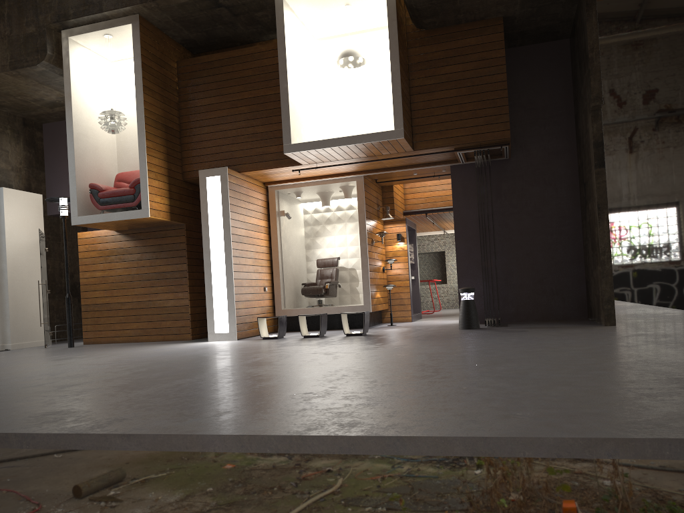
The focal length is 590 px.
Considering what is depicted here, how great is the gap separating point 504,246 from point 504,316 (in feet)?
4.28

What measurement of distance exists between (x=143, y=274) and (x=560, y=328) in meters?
7.67

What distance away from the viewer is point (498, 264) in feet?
36.2

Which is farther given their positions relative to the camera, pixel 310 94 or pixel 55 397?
pixel 310 94

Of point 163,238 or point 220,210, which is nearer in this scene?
point 220,210

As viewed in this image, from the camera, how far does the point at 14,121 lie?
42.5 feet

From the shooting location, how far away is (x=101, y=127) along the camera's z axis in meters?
10.6

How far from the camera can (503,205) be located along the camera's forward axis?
11012mm

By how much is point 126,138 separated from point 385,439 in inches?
415

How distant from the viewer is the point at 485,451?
8.84ft

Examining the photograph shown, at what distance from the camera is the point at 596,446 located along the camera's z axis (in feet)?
8.42

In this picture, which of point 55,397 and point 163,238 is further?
point 163,238

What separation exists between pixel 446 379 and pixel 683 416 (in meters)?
1.85

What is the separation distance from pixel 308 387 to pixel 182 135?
822 centimetres

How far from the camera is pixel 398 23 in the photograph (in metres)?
9.39

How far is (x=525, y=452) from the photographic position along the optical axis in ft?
8.69

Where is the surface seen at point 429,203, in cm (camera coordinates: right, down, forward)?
(213, -201, 1437)

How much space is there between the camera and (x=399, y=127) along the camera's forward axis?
9.19 meters

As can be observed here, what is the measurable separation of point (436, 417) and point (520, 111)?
30.0ft

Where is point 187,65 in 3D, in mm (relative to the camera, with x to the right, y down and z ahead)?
(-2950, -4202, 11285)

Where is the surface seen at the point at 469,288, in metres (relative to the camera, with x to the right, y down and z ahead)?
(2.10, 0.05, 9.76)

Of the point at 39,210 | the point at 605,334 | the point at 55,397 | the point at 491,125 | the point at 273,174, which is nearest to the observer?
the point at 55,397

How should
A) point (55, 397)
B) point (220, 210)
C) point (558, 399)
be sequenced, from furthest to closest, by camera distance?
1. point (220, 210)
2. point (55, 397)
3. point (558, 399)
